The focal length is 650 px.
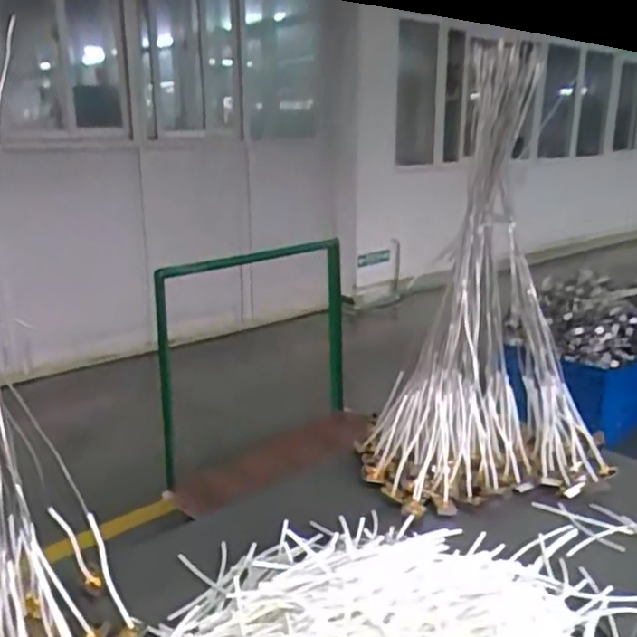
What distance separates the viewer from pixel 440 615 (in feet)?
2.065

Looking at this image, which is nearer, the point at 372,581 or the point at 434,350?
the point at 372,581

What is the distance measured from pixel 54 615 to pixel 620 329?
245.1cm

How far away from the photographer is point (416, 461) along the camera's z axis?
3.200 ft

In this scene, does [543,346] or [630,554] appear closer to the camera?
[630,554]

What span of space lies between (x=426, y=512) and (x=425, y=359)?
237mm

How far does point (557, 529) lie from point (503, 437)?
165mm

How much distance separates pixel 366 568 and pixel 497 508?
30.0 cm

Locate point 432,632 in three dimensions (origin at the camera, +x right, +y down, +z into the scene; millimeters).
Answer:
(105, 290, 602)

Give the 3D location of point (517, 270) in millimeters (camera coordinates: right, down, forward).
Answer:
(276, -66, 907)

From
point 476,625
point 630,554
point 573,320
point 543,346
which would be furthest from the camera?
point 573,320

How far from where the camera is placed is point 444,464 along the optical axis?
3.099 feet

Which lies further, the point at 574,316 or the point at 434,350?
the point at 574,316

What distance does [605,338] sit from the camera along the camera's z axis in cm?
258.5

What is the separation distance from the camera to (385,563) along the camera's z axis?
2.229 ft

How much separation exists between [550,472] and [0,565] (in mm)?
723

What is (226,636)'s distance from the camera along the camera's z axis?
0.632 m

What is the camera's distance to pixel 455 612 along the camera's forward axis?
0.634 m

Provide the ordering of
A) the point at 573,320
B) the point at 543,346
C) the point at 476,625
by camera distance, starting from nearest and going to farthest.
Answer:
the point at 476,625 → the point at 543,346 → the point at 573,320

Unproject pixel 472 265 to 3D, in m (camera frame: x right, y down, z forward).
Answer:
(0.204, -0.070, 0.866)

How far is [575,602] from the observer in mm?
710

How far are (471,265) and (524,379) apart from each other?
0.759 ft

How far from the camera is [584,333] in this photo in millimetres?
2607
